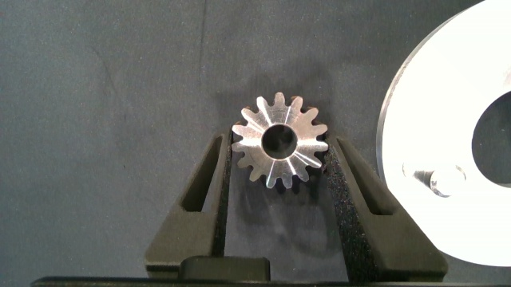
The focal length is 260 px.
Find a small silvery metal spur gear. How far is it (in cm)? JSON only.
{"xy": [279, 144], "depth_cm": 12.7}
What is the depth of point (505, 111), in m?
0.129
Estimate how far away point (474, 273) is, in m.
0.148
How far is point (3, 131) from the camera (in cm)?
14.1
